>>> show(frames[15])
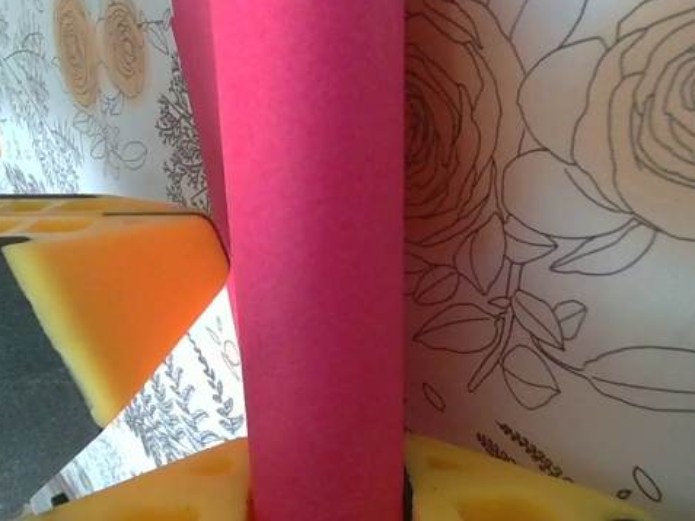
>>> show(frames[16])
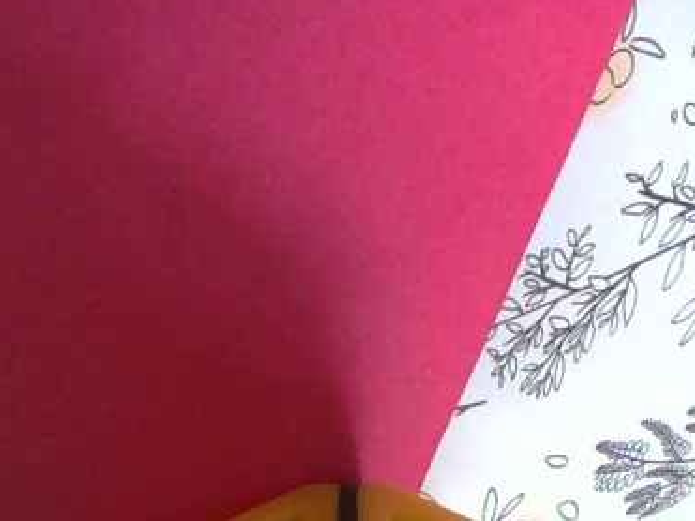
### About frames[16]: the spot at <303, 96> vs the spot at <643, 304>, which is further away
It would be the spot at <643, 304>.

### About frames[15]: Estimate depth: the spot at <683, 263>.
Close to 6.4 centimeters.

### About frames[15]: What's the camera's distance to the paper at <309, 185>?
Estimated at 5.9 centimeters.

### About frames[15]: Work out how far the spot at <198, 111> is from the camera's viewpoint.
12.7 centimeters, roughly.

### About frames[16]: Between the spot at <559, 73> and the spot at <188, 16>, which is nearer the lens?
The nearer one is the spot at <188, 16>.

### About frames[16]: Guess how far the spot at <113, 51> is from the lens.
About 6.3 centimeters.

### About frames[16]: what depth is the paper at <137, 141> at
About 6.6 centimeters from the camera.

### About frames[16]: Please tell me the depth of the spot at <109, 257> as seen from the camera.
Maybe 6.8 centimeters.

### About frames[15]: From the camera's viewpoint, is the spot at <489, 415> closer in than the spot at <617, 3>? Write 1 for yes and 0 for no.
0

